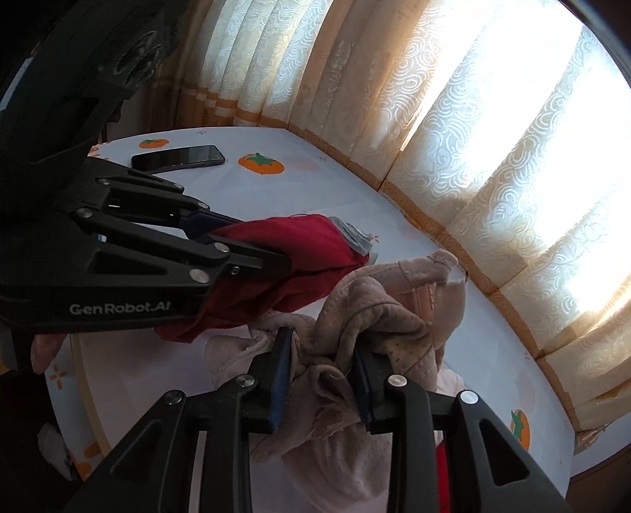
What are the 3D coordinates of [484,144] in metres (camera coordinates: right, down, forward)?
(0.272, -0.209, 0.286)

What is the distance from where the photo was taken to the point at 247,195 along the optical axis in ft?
0.94

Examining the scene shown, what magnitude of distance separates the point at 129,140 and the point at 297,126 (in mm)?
375

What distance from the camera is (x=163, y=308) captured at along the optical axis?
0.245 feet

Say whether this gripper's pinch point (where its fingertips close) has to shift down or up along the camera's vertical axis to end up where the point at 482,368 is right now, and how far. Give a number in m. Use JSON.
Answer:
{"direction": "down", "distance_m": 0.085}

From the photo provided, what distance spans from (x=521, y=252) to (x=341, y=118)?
1.378 ft

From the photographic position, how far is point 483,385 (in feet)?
0.71

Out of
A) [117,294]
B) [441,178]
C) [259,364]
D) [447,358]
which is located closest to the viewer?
[117,294]

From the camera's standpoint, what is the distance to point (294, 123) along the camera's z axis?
1.645 feet

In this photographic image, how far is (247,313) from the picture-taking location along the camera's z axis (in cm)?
12.6

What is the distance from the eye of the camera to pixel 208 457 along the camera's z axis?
0.138 feet

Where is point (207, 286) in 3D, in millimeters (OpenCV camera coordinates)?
(-39, 5, 80)

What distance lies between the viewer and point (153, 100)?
781 mm

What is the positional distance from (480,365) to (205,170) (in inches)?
17.91

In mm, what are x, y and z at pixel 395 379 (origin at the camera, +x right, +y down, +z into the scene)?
(26, 36, 72)

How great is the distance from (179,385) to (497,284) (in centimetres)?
47.7

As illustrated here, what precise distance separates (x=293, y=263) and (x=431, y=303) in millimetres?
69

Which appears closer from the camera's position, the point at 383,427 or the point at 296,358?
the point at 383,427

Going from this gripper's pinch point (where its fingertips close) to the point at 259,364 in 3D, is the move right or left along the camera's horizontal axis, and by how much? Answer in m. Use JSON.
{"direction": "left", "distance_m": 0.023}

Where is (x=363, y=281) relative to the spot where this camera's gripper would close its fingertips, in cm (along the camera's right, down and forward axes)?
(1.8, -3.3, -2.7)

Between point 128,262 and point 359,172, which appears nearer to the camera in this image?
point 128,262

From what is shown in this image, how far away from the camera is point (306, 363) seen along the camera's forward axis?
0.10m

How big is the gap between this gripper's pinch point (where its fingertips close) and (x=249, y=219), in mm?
179

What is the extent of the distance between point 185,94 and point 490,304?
52.56 inches

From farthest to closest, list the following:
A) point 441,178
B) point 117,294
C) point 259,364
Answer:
point 441,178
point 259,364
point 117,294

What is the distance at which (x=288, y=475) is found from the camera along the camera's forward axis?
11.4cm

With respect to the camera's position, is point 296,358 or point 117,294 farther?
point 296,358
